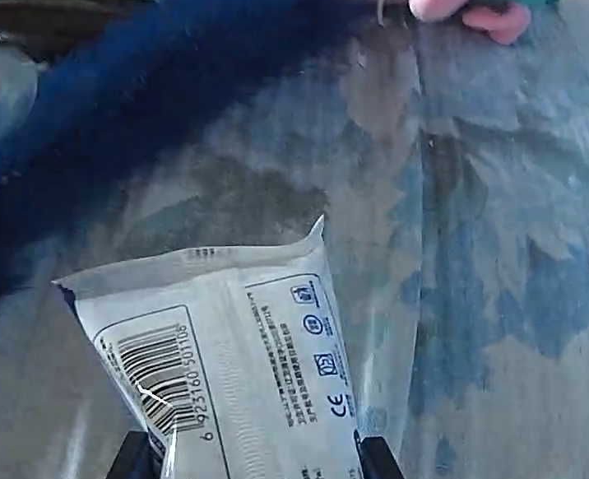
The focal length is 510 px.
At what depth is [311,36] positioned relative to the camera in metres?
0.23

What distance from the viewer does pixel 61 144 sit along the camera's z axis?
164 mm

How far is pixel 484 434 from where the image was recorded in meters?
0.15

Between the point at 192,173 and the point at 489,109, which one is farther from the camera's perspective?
the point at 489,109

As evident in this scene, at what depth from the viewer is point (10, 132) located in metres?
0.16

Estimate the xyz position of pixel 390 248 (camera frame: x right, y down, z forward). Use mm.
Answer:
(35, 3, 181)

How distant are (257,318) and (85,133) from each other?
0.10 metres

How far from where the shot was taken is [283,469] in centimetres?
10.6

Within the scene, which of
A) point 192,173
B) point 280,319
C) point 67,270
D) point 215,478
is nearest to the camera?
point 215,478

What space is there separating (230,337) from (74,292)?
4.3 centimetres

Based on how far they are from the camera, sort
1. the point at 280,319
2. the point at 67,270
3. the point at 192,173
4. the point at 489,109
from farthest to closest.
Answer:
the point at 489,109, the point at 192,173, the point at 67,270, the point at 280,319

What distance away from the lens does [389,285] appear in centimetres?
17.3

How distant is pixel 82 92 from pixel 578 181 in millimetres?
227

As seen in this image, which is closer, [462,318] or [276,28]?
[462,318]

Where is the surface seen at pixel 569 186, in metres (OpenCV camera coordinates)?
(0.135, -0.030, 0.223)

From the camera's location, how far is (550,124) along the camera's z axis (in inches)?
9.72

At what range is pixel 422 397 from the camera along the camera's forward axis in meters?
0.15

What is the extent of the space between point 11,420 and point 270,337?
0.281ft

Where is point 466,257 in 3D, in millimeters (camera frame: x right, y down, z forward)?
(67, 5, 188)

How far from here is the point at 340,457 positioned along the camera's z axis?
110 mm

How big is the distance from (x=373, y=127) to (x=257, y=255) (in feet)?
0.36

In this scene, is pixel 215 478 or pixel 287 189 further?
pixel 287 189

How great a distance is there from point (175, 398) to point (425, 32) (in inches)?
9.68
